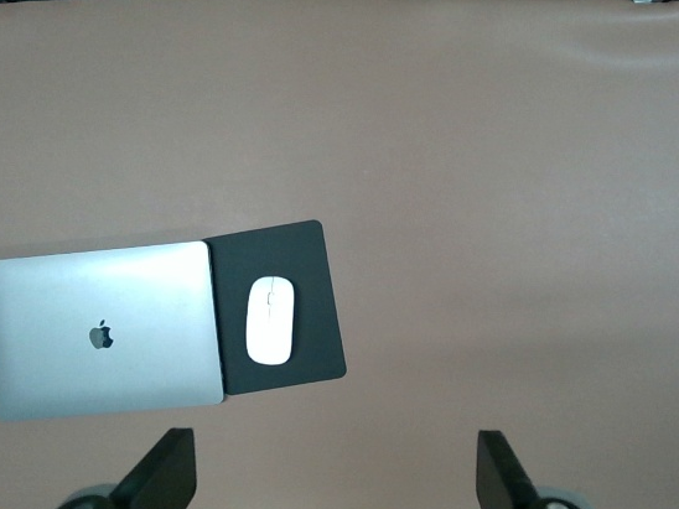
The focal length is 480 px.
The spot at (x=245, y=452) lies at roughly 24.8 in from the camera.
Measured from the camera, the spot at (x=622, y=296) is 23.7 in away.
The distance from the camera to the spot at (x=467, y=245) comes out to 24.3 in.
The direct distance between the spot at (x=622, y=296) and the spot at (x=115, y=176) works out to 26.8 in.
